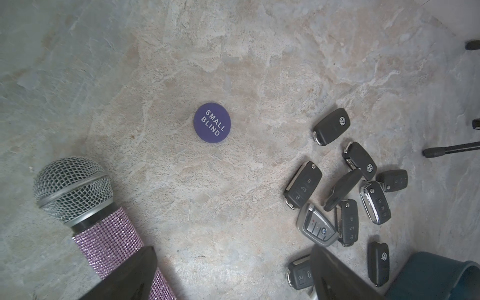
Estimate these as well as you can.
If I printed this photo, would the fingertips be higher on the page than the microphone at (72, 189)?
no

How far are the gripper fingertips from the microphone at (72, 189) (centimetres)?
13.4 centimetres

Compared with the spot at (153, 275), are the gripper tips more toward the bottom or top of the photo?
top

